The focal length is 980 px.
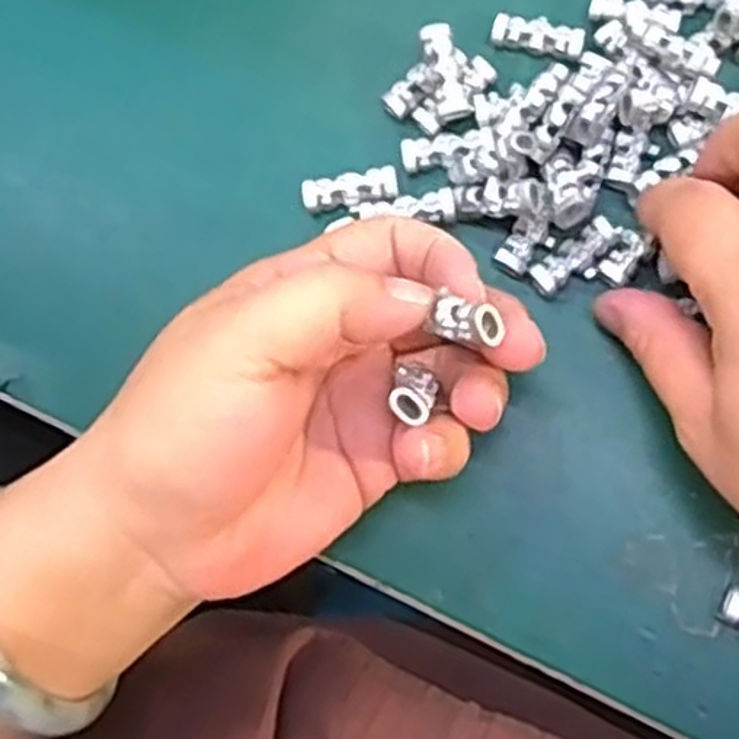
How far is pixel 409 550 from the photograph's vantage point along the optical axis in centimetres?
29.5

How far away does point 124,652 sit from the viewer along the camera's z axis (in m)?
0.269

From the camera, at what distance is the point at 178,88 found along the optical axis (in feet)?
1.067

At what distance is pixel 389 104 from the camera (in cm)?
31.0

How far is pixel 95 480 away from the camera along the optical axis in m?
0.242

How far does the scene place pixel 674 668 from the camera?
0.921ft

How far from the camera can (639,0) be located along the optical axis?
303 mm

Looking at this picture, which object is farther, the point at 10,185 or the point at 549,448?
the point at 10,185

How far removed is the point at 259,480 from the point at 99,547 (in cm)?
4.0

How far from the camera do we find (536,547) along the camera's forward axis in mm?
292

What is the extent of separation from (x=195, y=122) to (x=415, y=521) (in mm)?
146

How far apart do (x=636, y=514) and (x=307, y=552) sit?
9.7 centimetres

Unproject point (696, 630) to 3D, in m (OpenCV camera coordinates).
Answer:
(0.094, 0.075, 0.281)

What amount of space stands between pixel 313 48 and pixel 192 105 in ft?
0.144

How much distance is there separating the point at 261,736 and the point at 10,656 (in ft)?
0.253

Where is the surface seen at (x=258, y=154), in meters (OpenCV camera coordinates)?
(-0.035, -0.069, 0.316)

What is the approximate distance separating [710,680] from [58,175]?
10.03 inches

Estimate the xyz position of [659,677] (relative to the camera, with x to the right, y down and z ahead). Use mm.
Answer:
(83, 88, 281)

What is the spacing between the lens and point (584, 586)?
28.8 centimetres
